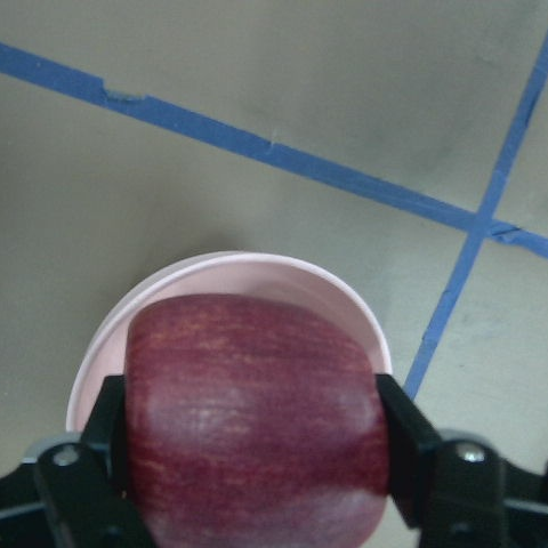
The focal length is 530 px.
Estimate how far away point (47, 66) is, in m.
0.20
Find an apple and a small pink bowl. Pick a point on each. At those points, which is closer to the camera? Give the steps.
Apple: at (257, 430), depth: about 11.9 cm
Small pink bowl: at (282, 279), depth: about 22.6 cm
Comparison: 11.9 < 22.6
Answer: apple
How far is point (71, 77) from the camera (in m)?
0.20
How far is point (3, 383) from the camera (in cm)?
22.1
